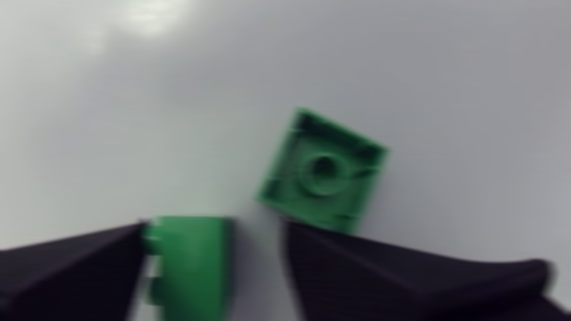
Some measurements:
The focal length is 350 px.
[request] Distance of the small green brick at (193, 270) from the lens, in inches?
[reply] 3.7 inches
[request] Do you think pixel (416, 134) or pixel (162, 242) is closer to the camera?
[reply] pixel (162, 242)
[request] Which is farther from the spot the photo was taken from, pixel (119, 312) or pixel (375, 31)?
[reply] pixel (375, 31)
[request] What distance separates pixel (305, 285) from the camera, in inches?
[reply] 3.6 inches
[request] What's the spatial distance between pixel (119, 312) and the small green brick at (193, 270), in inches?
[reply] 1.0 inches
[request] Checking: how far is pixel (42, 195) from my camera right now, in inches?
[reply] 4.7 inches
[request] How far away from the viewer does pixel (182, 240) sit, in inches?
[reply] 3.8 inches
